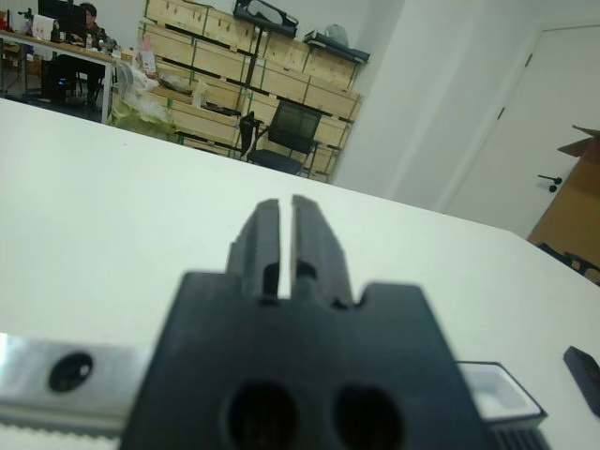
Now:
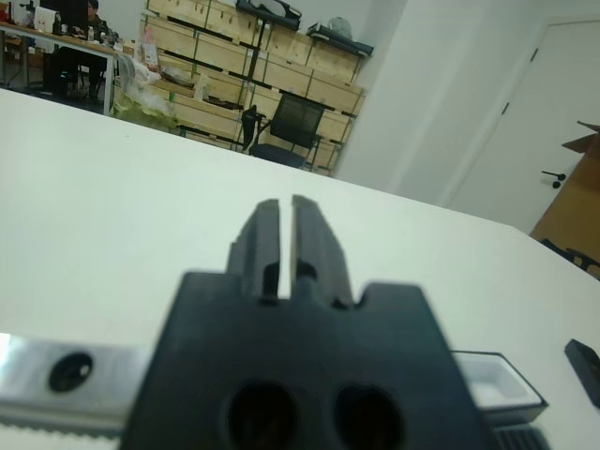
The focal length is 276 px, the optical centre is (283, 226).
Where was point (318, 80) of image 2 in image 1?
[315, 86]
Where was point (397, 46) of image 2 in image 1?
[393, 53]
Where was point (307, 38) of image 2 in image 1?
[304, 46]
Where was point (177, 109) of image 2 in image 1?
[175, 115]
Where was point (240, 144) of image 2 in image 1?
[238, 150]
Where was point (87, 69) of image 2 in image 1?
[86, 76]
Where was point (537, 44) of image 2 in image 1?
[531, 50]
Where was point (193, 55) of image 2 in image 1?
[191, 62]
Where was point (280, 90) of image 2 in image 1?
[278, 96]
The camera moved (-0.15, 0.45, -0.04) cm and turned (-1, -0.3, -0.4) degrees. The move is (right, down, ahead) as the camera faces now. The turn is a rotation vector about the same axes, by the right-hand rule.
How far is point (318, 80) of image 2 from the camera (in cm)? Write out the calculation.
Same point in image 1: (315, 86)
Lens distortion: small
With the camera's turn undone = (315, 86) rotated by (1, 0.3, 0.4) degrees = (318, 80)
Parallax in x = 318 - 318 = 0 px, too small to triangulate
Depth: about 266.7 cm
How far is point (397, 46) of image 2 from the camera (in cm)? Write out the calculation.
Same point in image 1: (393, 53)
Lens distortion: small
With the camera's turn undone = (393, 53) rotated by (1, 0.3, 0.4) degrees = (397, 47)
Parallax in y = 47 - 46 = 1 px, too small to triangulate
Depth: about 240.2 cm
